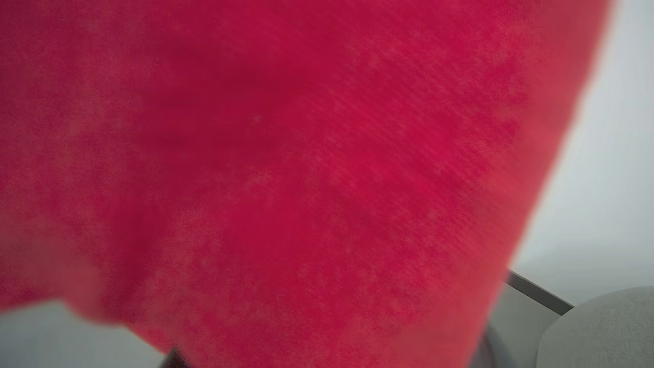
In this image, the depth of pixel (606, 223) is roughly 50.3 centimeters.
The camera's distance to pixel (564, 249) comes out to 57.7 centimeters.
Taking pixel (605, 89) as the reference, pixel (607, 212) is farther away by 7.1 centimeters.
The distance of pixel (606, 223) from pixel (610, 272) is about 12.6 centimeters.
The camera sees pixel (580, 220) at a depth of 53.3 centimeters.
The z-distance from the camera to pixel (610, 272) is 53.1 centimeters.
